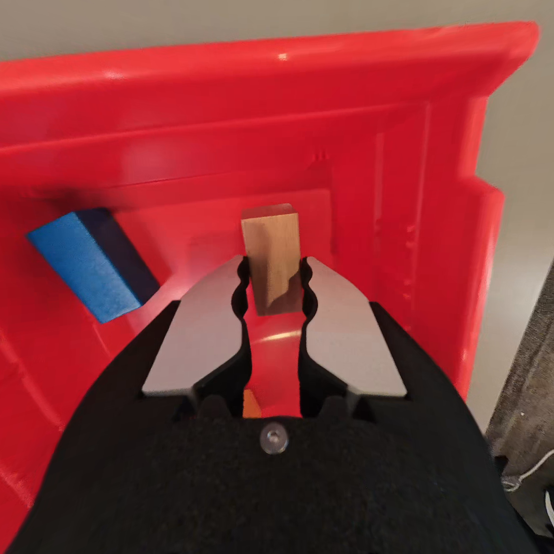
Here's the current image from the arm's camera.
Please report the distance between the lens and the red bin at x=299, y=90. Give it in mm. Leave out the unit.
60
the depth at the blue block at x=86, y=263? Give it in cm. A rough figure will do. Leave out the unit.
13
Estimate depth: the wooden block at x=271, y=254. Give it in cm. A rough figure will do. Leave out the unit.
13
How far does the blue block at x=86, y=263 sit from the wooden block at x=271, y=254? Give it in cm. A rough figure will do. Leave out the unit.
10
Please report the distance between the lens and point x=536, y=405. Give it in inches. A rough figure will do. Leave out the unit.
52
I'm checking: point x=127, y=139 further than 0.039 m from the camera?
yes
